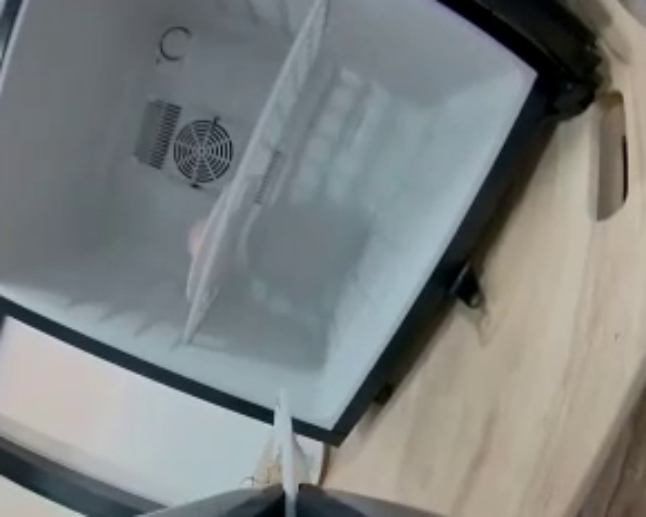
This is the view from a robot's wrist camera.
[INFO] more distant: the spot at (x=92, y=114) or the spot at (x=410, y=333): The spot at (x=92, y=114)
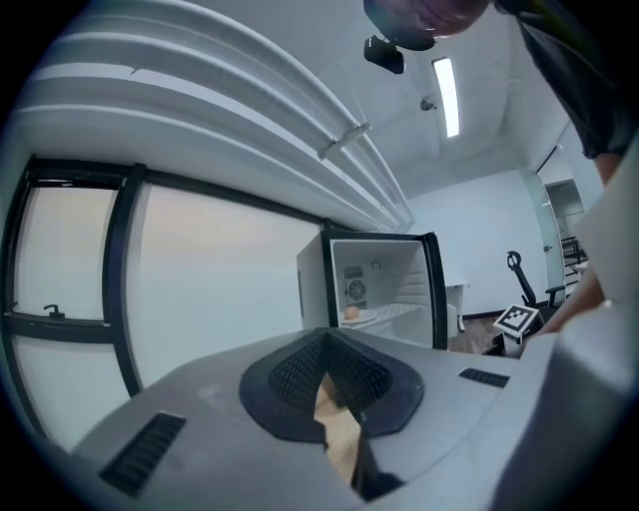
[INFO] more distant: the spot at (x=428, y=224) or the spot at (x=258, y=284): The spot at (x=428, y=224)
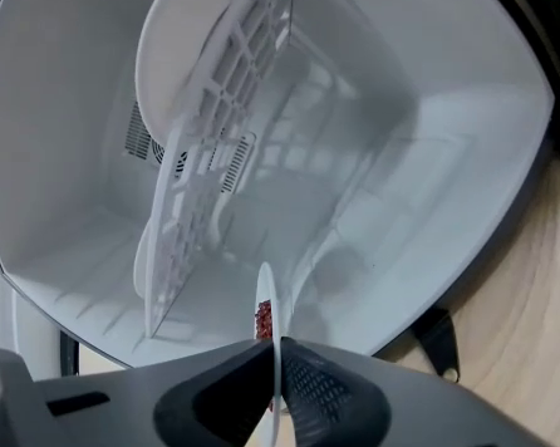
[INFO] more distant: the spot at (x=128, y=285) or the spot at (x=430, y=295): The spot at (x=128, y=285)
